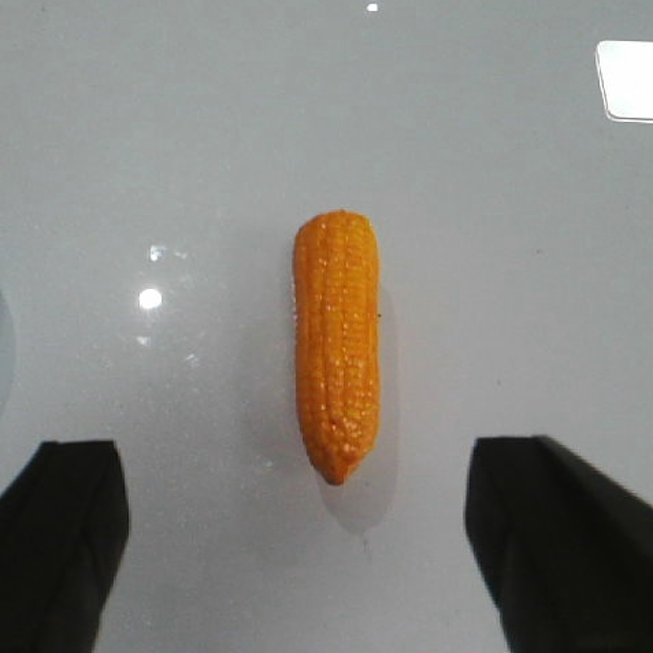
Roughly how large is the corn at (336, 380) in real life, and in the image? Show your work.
Real span ≈ 13.5 cm
Endpoints: (335, 211), (338, 485)
Span in pixels = √((338 - 335)² + (485 - 211)²) = 274 px
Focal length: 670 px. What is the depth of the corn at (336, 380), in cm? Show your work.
Depth = focal length · real span / span in pixels = 670 · 13.5 / 274 = 33.0 cm
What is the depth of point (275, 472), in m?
0.324
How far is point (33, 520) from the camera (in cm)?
8.9
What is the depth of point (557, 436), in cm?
33.0
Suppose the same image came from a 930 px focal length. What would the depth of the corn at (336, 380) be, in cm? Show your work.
Depth = focal length · real span / span in pixels = 930 · 13.5 / 274 = 45.8 cm
